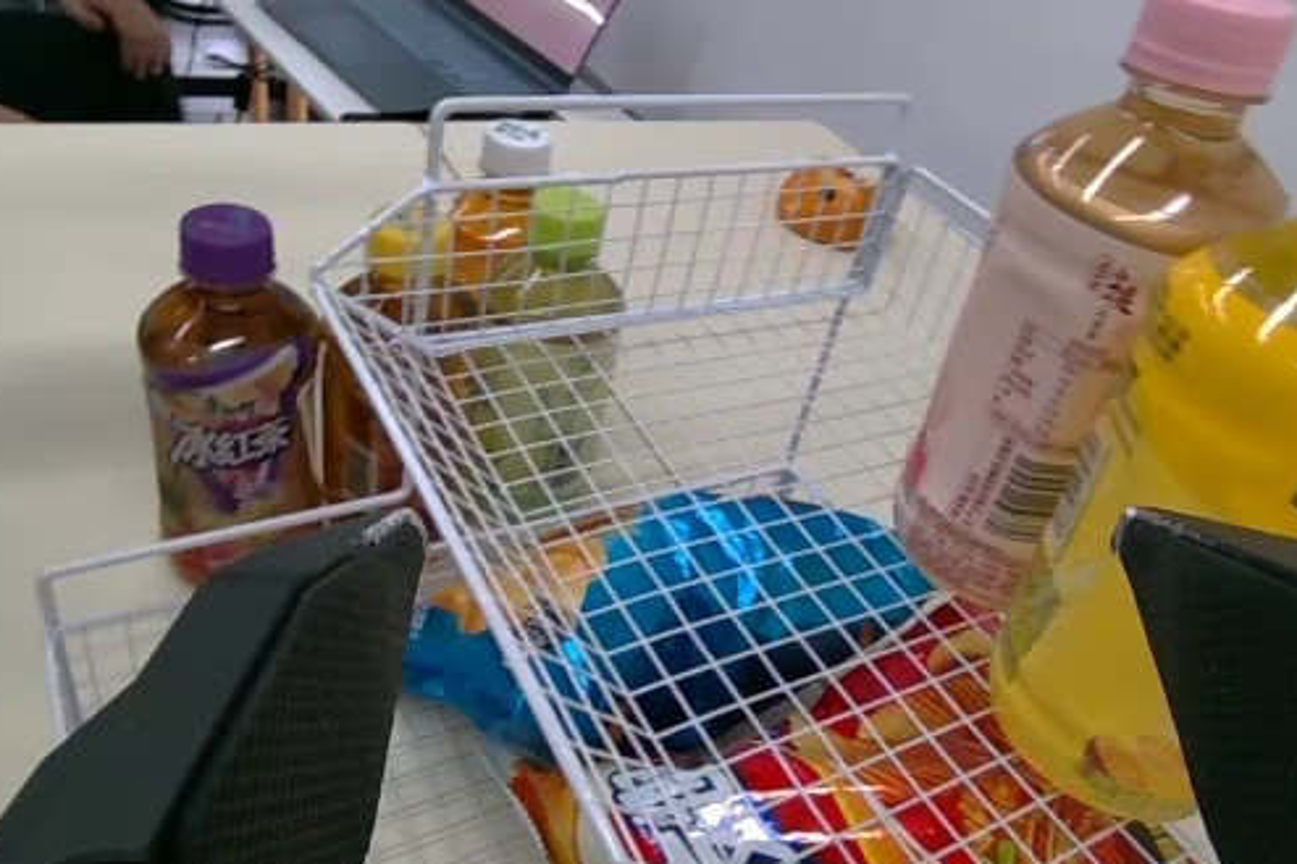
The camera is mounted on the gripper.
From the image, estimate how long the purple-capped bottle really is. Tell me briefly.
=> Roughly 112 millimeters.
I'm trying to tell which is farther from the camera, the laptop at (513,9) or the purple-capped bottle. Tell me briefly.
=> Looks like the laptop.
From the purple-capped bottle at (227,337), how far is the laptop at (513,9)? Tell me briefly.
=> About 975 millimeters apart.
